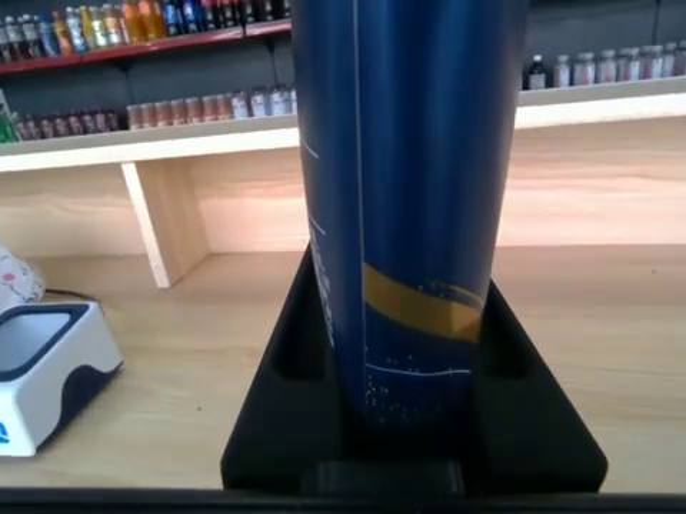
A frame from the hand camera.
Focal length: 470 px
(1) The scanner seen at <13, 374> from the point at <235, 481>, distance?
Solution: approx. 34.9cm
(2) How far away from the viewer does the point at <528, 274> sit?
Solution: approx. 49.8cm
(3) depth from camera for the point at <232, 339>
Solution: approx. 46.1cm
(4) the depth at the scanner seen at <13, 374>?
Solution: approx. 33.5cm
